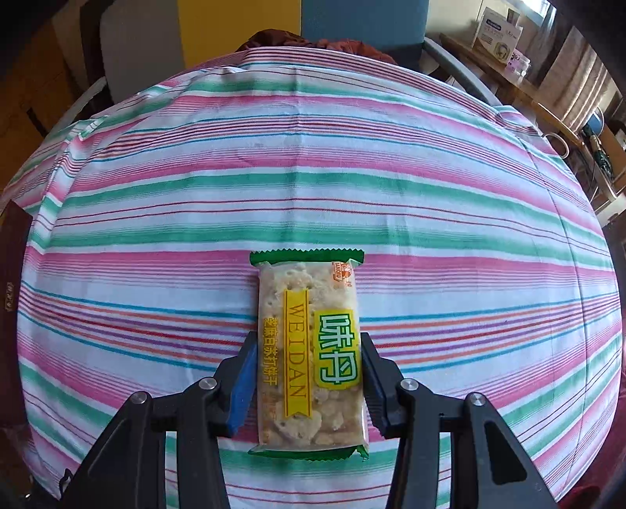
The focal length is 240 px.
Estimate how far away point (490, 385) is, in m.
0.113
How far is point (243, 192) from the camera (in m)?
0.157
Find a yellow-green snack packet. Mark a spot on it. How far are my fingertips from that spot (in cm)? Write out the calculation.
Where the fingertips would meet: at (309, 339), depth: about 12.9 cm
Yellow-green snack packet: at (309, 387), depth: about 9.6 cm
Ahead = object depth - fingertip depth = 9.6 - 12.9 = -3.3 cm
Right of the fingertips: about 0.0 cm
Down from the fingertips: about 1.3 cm
Straight-line distance = sqrt(ahead^2 + right^2 + down^2) = sqrt((-3.3)^2 + 0.0^2 + 1.3^2) = 3.5 cm
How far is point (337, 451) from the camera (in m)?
0.083
